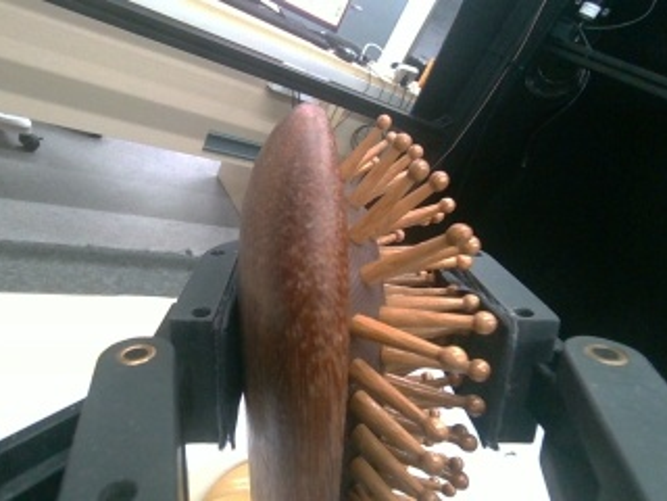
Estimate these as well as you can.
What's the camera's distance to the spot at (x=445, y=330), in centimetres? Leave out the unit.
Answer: 8.9
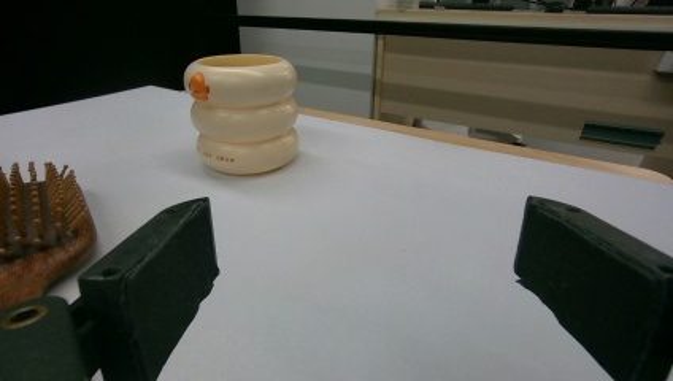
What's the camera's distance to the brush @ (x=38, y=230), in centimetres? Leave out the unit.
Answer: 21.0
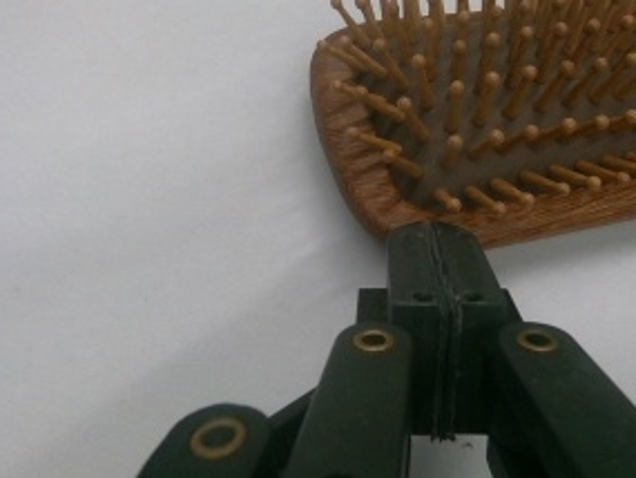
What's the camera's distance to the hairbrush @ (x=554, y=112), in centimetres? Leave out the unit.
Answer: 10.8
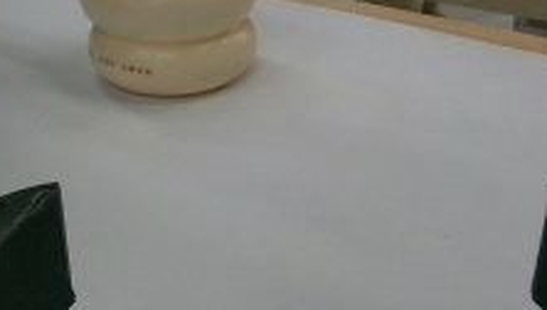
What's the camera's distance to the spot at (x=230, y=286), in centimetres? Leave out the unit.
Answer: 18.9
